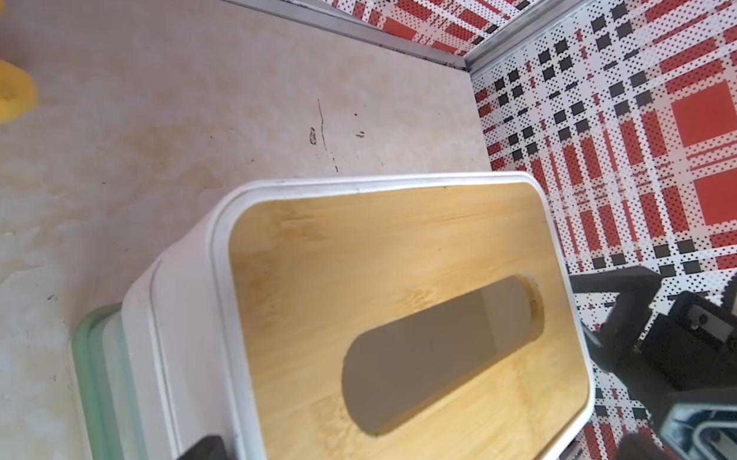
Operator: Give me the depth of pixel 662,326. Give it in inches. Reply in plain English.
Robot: The distance from the camera to pixel 662,326 is 8.9 in.
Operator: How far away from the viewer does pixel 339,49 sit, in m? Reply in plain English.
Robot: Along the camera's viewing axis, pixel 339,49 is 0.575 m out.
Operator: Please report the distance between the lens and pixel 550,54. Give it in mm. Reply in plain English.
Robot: The camera is separated from pixel 550,54 by 689 mm.
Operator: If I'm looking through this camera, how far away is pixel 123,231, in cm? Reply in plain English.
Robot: Seen from the camera, pixel 123,231 lies at a depth of 37.8 cm.
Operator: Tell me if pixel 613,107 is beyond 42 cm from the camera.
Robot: yes
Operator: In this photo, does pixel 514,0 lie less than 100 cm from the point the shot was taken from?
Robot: yes
